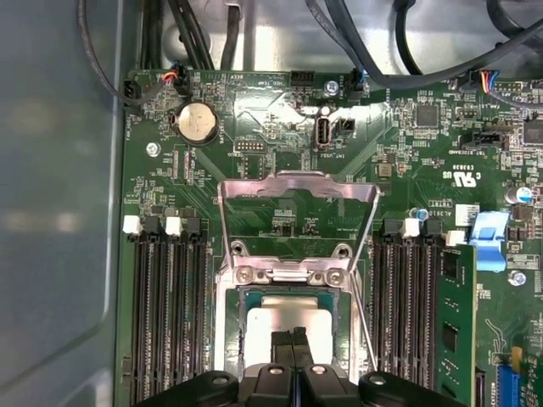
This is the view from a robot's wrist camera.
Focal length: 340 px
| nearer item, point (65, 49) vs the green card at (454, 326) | Point (65, 49) |
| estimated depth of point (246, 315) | 17.1 centimeters |
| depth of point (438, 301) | 17.0 centimeters |
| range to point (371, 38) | 19.6 centimeters |
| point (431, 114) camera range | 18.0 centimeters |
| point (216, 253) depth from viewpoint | 17.7 centimeters |
